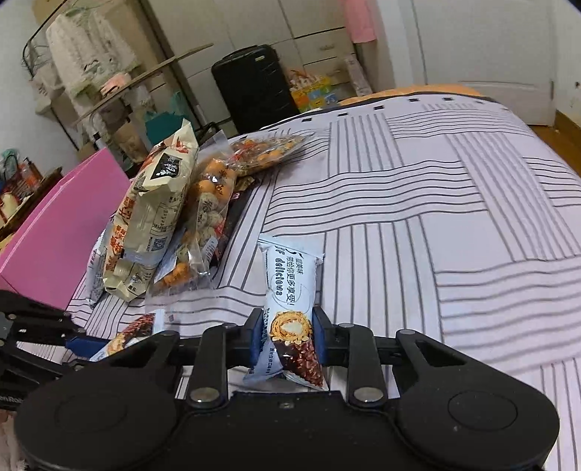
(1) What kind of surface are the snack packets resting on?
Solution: They are on a surface covered with a white cloth that has dark stripes and wavy lines.
(2) Camera-to-pink box @ (62, 232) range (cm)? Return JSON.
Solution: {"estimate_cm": 28.1}
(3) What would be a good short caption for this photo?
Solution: Gripper reaching for a snack packet
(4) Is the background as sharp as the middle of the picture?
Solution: No, the background looks softer and blurrier than the packet in the middle.
